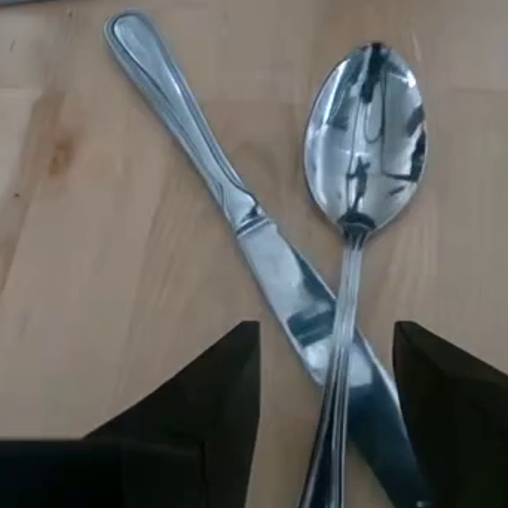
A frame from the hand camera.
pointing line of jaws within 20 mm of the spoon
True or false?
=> false
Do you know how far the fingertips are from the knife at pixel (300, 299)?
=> 36 mm
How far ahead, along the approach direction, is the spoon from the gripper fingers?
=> 63 mm
